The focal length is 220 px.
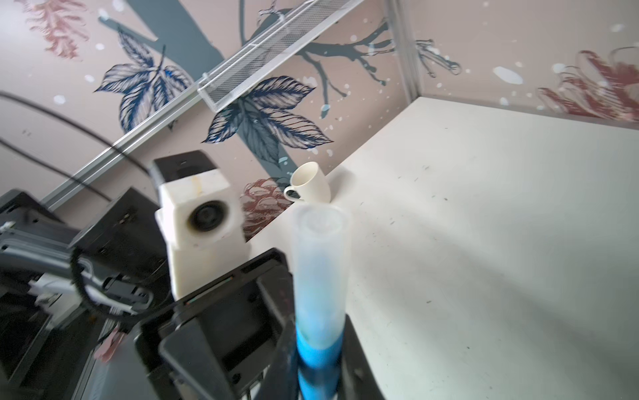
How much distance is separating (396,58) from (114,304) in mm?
823

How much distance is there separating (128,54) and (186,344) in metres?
0.585

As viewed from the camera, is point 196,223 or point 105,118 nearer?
point 196,223

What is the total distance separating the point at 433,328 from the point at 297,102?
22.71 inches

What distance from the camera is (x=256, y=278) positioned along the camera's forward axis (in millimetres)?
154

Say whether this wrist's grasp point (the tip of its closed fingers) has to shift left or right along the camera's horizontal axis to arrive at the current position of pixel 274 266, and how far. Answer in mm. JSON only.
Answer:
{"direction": "left", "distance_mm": 32}

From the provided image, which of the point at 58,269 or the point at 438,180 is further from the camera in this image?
the point at 438,180

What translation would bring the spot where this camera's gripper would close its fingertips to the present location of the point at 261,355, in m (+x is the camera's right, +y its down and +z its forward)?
(-0.040, 0.053, 0.063)

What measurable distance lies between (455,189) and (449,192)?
0.037 ft

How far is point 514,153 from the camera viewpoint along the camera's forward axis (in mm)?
433

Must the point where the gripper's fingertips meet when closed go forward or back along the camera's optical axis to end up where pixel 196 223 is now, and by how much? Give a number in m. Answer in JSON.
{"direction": "forward", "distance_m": 0.021}

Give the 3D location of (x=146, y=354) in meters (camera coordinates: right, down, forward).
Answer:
(-0.099, 0.084, 0.129)

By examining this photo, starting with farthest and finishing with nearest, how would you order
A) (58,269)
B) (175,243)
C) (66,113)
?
1. (66,113)
2. (58,269)
3. (175,243)

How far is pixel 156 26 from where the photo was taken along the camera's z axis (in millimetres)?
462

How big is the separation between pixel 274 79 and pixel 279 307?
0.582 m

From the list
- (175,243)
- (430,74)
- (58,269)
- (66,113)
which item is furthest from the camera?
(430,74)

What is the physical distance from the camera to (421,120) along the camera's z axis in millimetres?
634

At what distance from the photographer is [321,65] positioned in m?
0.622

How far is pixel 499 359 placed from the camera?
272 millimetres

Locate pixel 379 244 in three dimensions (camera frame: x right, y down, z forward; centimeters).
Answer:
(12.5, 8.9, 45.4)

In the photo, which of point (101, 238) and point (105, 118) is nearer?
point (101, 238)

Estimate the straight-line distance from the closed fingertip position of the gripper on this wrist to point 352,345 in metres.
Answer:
0.031

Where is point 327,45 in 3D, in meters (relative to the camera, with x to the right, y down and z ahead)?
(0.026, -0.383, 0.607)

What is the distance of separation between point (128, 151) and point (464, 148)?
2.465ft

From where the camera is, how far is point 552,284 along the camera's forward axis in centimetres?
29.1

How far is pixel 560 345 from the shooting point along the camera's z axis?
0.256 metres

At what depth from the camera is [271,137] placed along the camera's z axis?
0.649 m
